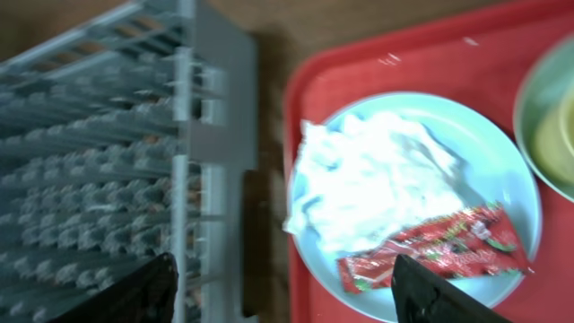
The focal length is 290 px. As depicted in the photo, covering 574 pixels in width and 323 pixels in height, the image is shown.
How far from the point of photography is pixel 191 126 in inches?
9.54

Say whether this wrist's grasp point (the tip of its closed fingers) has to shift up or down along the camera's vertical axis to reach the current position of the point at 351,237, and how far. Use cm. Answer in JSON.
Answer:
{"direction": "down", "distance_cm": 3.1}

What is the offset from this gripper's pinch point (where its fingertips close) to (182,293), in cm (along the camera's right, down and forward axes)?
(-7.8, 6.7, 12.7)

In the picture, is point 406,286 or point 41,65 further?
point 41,65

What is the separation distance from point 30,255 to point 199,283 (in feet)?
1.250

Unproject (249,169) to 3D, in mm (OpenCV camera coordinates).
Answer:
(-37, 9, 313)

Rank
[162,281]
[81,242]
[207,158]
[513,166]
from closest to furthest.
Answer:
[162,281], [513,166], [207,158], [81,242]

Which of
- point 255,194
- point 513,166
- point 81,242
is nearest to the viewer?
point 513,166

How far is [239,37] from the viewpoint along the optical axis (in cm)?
30.9

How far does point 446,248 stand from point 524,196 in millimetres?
65

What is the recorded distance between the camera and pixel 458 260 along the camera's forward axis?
0.685ft

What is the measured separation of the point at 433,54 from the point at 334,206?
160mm

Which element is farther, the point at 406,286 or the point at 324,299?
the point at 324,299

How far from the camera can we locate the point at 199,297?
25.0 centimetres

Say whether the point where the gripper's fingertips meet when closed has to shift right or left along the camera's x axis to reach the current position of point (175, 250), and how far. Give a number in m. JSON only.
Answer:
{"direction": "left", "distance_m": 0.085}

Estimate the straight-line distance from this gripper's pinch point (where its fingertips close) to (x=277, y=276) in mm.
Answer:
220

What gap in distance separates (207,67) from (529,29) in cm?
26.9

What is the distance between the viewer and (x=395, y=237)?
0.734 ft

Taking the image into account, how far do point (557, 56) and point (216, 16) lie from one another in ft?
0.873

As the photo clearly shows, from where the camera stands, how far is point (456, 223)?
0.201m

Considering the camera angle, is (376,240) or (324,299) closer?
(376,240)

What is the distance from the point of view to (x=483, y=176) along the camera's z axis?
22.4 centimetres

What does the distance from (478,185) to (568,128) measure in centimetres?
8.9

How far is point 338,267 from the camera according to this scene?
0.261 m

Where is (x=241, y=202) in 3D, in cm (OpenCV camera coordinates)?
(-4.8, 4.7, 32.6)

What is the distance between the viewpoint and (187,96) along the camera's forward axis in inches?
9.59

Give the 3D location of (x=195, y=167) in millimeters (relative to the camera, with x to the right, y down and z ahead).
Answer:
(-81, 6, 263)
